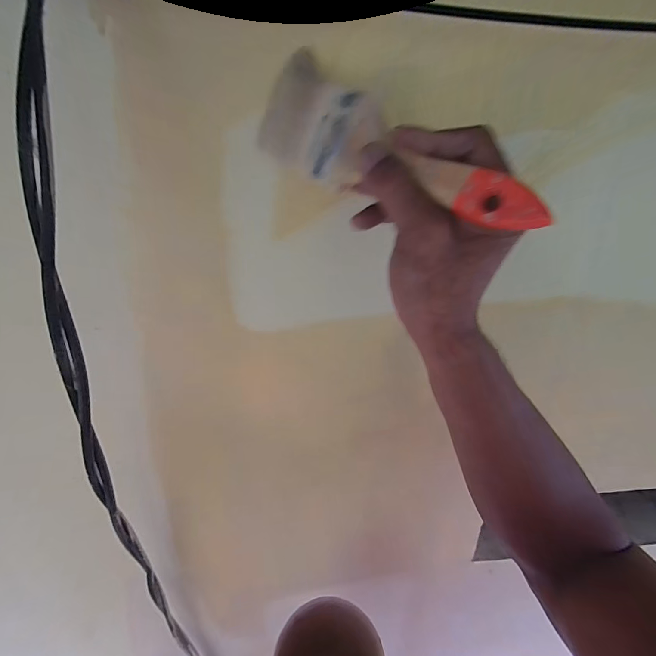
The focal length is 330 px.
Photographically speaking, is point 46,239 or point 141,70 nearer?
point 46,239

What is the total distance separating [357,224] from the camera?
23.7 centimetres

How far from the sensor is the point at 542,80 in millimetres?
259

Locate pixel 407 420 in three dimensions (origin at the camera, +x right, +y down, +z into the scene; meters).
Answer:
(0.088, 0.102, 0.370)

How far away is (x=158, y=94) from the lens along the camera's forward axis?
244mm

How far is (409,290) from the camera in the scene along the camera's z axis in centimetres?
20.6

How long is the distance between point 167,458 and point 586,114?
50.9cm

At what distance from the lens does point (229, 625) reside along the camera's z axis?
50.1 cm

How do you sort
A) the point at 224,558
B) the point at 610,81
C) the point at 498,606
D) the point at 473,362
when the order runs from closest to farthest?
the point at 473,362 → the point at 610,81 → the point at 224,558 → the point at 498,606

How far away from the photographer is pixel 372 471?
1.293ft

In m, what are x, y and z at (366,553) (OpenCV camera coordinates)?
(0.054, 0.313, 0.464)

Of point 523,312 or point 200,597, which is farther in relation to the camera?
point 200,597

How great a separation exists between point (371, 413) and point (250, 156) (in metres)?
0.272

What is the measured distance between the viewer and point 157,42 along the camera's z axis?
0.761ft

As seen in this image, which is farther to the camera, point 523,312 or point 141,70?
point 523,312

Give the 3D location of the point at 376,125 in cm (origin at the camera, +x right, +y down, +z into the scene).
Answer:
(3.1, -12.8, 21.0)

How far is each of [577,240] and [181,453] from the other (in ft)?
1.501

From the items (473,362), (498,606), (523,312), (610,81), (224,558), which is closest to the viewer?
(473,362)

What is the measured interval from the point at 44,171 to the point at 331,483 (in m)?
0.369

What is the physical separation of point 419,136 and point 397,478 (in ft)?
1.183

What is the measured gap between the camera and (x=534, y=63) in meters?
0.252

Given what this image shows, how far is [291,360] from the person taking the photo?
33.5 centimetres

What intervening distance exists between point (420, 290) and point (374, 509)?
33.6cm
